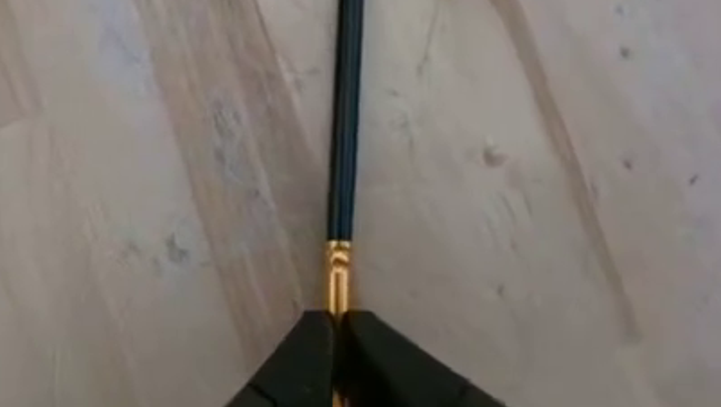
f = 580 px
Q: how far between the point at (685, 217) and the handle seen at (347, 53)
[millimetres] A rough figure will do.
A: 52 mm
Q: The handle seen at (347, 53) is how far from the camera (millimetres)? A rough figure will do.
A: 82 mm
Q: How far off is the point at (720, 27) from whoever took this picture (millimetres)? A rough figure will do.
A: 90 mm
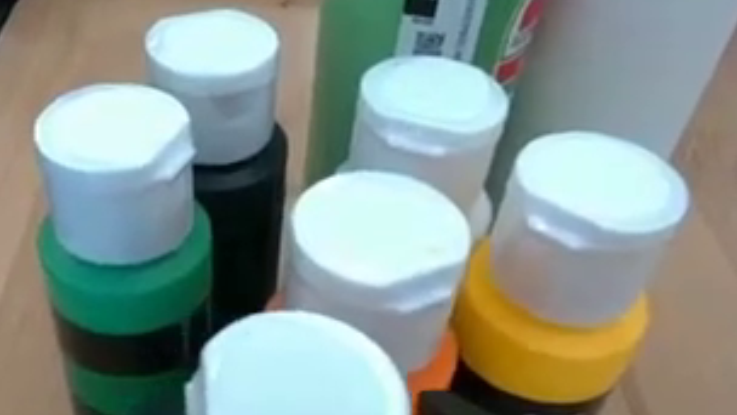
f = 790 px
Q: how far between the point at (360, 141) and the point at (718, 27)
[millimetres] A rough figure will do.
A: 99 mm
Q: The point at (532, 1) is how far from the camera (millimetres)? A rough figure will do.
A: 182 mm
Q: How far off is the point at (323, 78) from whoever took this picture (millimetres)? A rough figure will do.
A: 198 mm
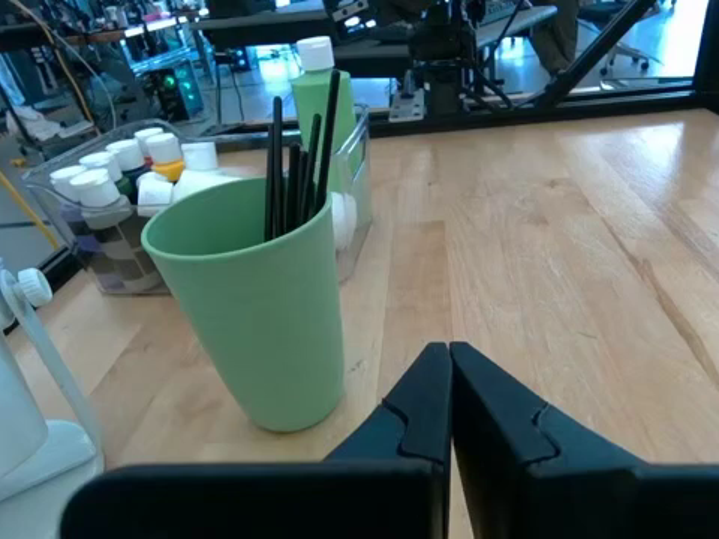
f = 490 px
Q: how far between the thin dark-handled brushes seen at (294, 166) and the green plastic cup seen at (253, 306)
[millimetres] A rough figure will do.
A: 77 mm
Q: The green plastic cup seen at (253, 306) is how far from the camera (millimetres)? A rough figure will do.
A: 221 mm
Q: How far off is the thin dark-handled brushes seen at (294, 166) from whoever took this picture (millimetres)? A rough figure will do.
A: 253 mm
